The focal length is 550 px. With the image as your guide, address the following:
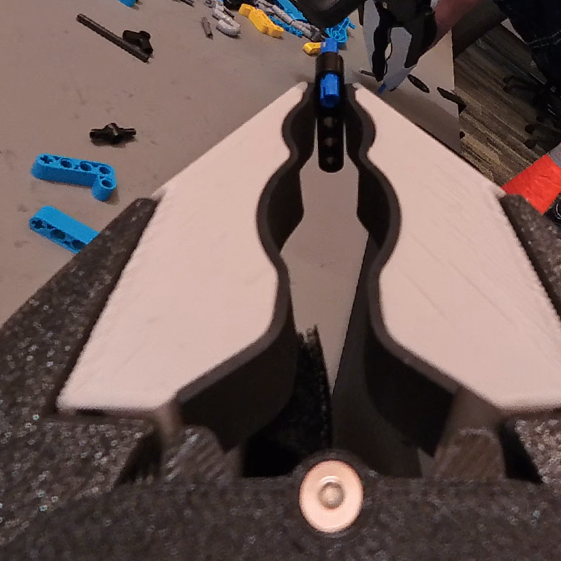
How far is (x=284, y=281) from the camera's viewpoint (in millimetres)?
82

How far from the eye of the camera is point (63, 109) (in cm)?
26.6

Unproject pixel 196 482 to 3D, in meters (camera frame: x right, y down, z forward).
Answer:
(-0.007, 0.017, 0.060)

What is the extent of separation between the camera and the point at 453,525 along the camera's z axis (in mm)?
56

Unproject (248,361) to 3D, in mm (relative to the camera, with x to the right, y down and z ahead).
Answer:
(-3, 8, 73)

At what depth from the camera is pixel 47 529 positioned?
0.193ft

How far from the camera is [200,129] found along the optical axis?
1.038 feet

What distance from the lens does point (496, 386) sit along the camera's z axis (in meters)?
0.068

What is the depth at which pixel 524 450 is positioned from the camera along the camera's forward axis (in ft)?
0.211

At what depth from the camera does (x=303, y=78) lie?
443mm

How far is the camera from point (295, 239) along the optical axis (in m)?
0.301
